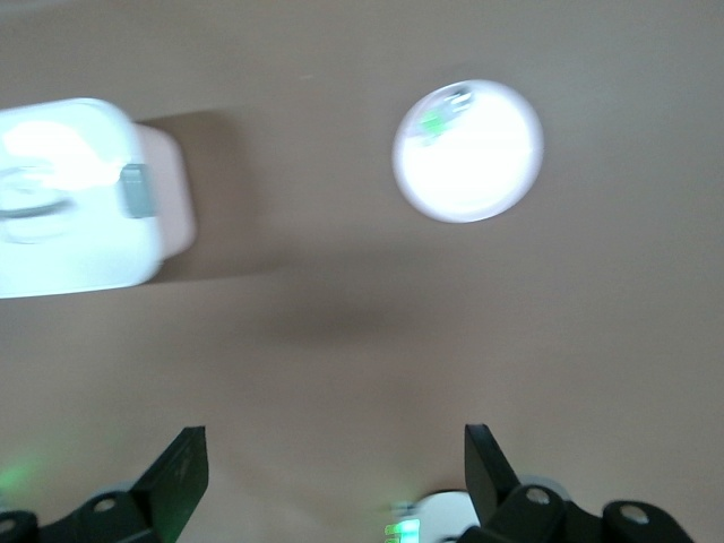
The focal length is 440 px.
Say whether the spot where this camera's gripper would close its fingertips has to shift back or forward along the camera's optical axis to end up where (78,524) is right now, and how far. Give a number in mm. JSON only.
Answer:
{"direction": "back", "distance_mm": 66}

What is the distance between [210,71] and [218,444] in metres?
0.63

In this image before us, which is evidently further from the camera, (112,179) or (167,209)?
(167,209)

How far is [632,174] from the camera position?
22.81 inches

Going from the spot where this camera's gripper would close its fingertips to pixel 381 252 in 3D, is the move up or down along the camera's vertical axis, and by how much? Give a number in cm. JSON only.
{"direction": "up", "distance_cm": 9.1}

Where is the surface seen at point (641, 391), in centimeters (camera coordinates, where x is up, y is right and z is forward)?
(-17.5, 40.9, 64.1)

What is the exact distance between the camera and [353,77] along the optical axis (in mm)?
613

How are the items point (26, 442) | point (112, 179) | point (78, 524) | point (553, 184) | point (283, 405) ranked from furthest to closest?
point (26, 442) > point (283, 405) > point (553, 184) > point (112, 179) > point (78, 524)

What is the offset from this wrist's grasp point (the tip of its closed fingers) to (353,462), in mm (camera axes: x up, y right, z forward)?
(-265, -9, 587)

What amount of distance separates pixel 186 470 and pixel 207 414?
0.71 m

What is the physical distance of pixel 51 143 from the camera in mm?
542

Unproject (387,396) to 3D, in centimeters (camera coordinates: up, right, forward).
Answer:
(-20.0, 3.7, 71.2)

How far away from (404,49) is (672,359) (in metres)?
0.58

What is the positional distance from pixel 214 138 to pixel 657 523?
2.276 feet

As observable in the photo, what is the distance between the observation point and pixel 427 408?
2.314 feet

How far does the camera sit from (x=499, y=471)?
0.382ft

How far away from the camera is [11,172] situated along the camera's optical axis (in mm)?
561

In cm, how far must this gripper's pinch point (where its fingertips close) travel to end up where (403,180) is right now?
50.1

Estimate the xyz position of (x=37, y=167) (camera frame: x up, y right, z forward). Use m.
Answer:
(0.135, -0.417, 0.553)

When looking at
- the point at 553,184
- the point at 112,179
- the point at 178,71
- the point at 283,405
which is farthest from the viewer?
the point at 283,405

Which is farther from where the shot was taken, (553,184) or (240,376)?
(240,376)

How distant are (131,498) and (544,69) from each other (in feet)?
2.09

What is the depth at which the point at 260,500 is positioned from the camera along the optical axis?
2.634 ft

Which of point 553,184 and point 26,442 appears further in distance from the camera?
point 26,442

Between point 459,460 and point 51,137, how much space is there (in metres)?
0.75

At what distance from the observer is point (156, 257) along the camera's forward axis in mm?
563

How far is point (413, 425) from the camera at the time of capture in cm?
71.6
